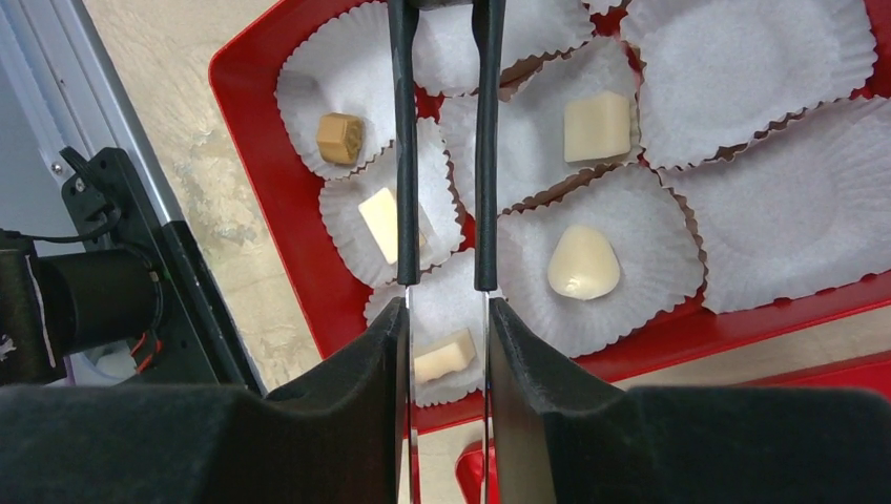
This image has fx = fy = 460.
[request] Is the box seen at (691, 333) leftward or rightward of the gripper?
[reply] Right
